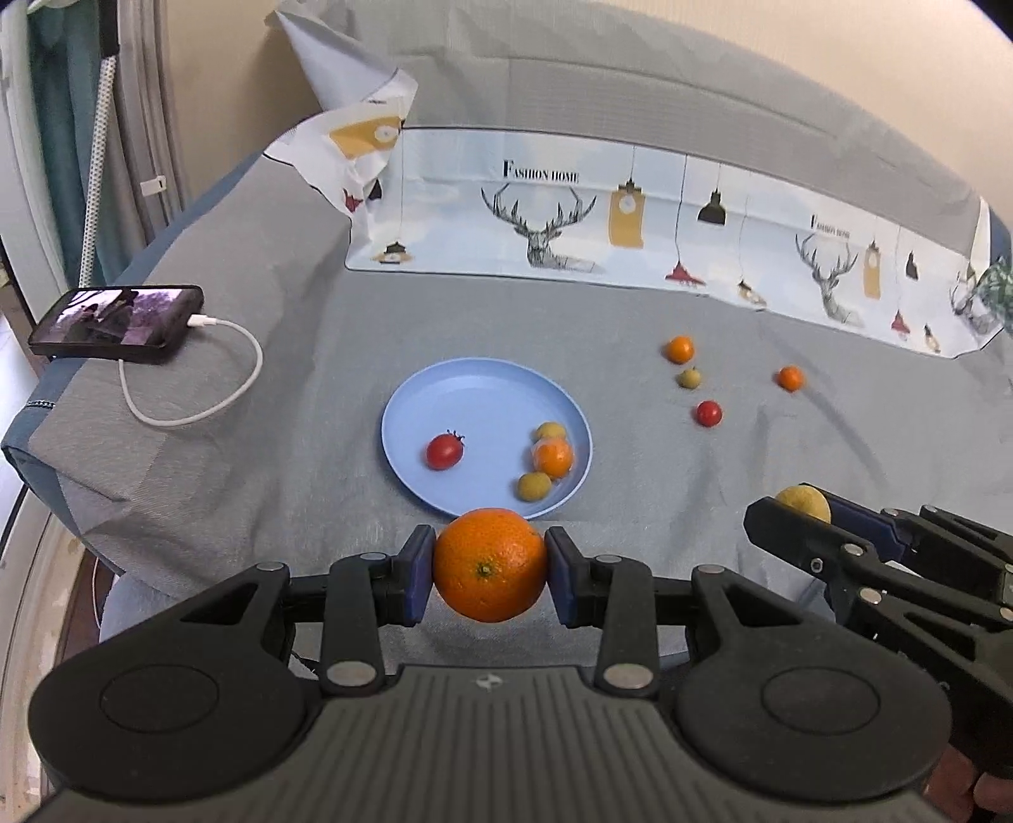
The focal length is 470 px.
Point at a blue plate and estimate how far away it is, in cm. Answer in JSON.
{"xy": [444, 393], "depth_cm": 47.5}
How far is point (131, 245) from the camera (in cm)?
66.0
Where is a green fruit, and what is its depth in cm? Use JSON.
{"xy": [689, 378], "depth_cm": 53.9}
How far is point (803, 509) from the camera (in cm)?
14.2
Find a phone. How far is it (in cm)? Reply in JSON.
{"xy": [118, 325], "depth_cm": 25.7}
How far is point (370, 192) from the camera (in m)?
0.681
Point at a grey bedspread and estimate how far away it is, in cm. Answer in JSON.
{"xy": [285, 317], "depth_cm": 40.1}
